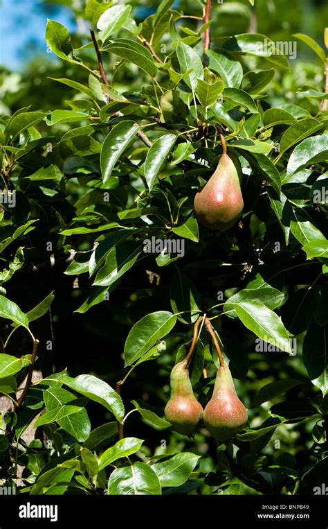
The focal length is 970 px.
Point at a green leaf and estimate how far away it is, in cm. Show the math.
Position in the image: (256, 48)
Endpoints: (228, 39), (286, 59)
Size in pixels = sqrt((286 - 228)^2 + (59 - 39)^2) = 61 px
True size ≈ 8.0 cm
Depth = focal length * true size / size in pixels = 970 * 8.0 / 61 = 127.2 cm
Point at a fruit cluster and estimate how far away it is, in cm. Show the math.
Position in the image: (219, 405)
Endpoints: (195, 324), (219, 440)
Size in pixels = sqrt((219 - 195)^2 + (440 - 324)^2) = 118 px
True size ≈ 11.9 cm
Depth = focal length * true size / size in pixels = 970 * 11.9 / 118 = 97.8 cm
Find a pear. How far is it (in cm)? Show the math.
Position in the image: (225, 408)
Endpoints: (224, 364), (225, 440)
Size in pixels = sqrt((225 - 224)^2 + (440 - 364)^2) = 76 px
True size ≈ 7.6 cm
Depth = focal length * true size / size in pixels = 970 * 7.6 / 76 = 97.0 cm
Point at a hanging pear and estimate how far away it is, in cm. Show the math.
Position in the image: (220, 197)
Endpoints: (212, 229), (230, 157)
Size in pixels = sqrt((230 - 212)^2 + (229 - 157)^2) = 74 px
True size ≈ 7.5 cm
Depth = focal length * true size / size in pixels = 970 * 7.5 / 74 = 98.3 cm
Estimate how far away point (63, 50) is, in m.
1.15
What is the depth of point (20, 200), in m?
1.16
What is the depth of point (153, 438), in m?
1.49
